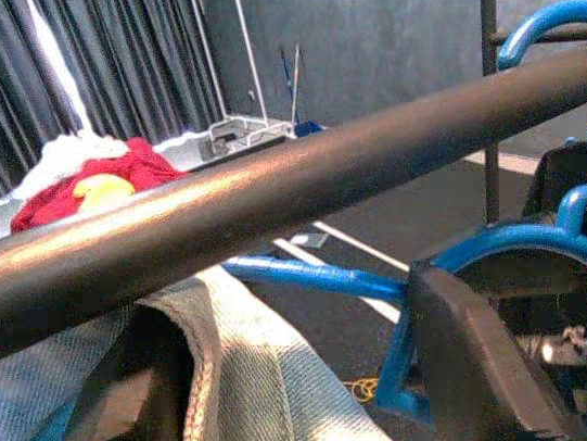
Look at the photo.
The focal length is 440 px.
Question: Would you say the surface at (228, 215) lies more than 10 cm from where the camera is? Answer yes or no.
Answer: No

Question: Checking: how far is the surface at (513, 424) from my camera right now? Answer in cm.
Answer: Its depth is about 6 cm.

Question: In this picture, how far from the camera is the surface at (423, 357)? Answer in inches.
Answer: Its depth is about 4 in.

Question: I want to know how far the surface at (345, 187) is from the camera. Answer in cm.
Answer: Somewhere near 9 cm.

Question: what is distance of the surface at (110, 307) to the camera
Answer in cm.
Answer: Looks like 7 cm.

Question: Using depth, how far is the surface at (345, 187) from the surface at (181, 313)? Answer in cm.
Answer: 4 cm or so.

